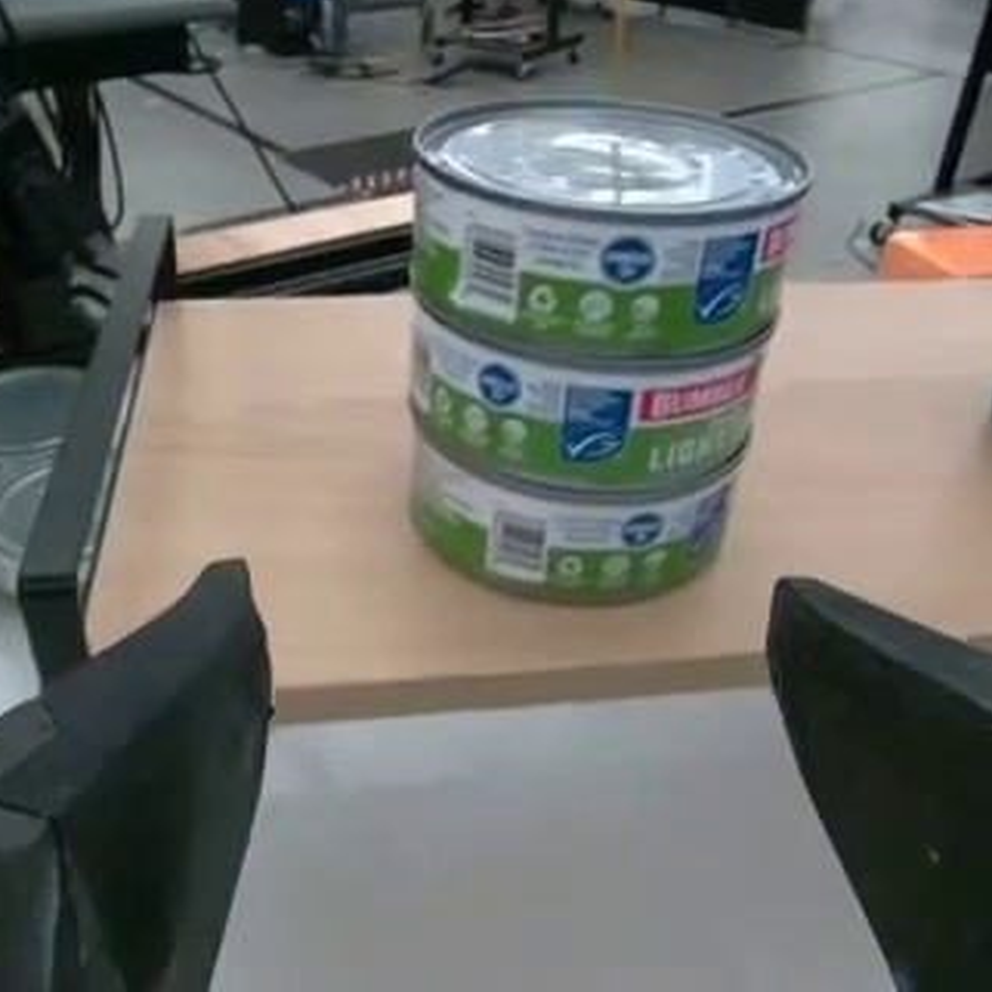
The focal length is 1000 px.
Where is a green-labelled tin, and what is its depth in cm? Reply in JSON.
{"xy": [591, 424], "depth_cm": 21.0}
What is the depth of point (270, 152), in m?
3.691
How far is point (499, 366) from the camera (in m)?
0.210
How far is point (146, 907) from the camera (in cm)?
7.2
